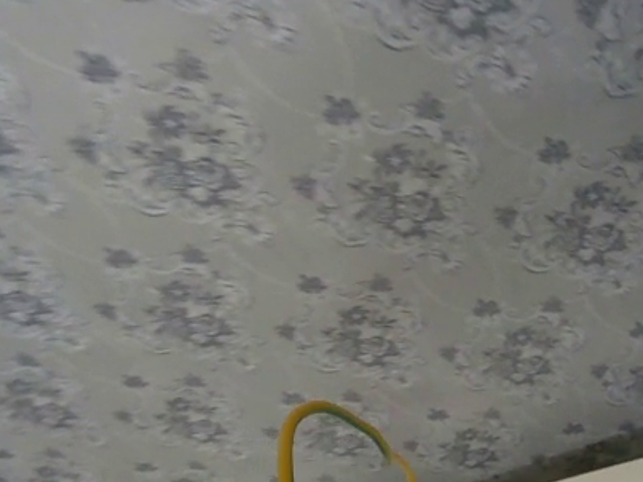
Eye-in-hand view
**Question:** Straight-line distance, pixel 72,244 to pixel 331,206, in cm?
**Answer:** 11.3

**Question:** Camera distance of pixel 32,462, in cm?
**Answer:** 36.8

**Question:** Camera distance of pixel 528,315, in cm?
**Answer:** 31.0

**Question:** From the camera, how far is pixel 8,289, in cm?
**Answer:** 27.8

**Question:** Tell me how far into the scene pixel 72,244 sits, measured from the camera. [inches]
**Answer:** 10.4

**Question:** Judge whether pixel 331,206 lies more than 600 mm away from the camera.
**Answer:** No

